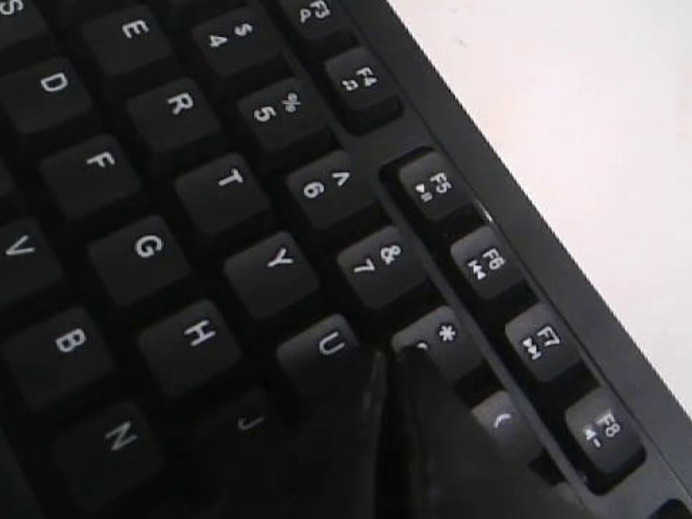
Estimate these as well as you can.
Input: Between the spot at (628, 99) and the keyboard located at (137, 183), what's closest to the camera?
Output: The keyboard located at (137, 183).
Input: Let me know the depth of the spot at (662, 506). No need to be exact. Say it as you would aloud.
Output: Thirteen centimetres.
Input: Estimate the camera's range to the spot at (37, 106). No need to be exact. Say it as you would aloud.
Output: Fourteen centimetres.
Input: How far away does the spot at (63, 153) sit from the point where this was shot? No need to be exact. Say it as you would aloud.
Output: Thirteen centimetres.
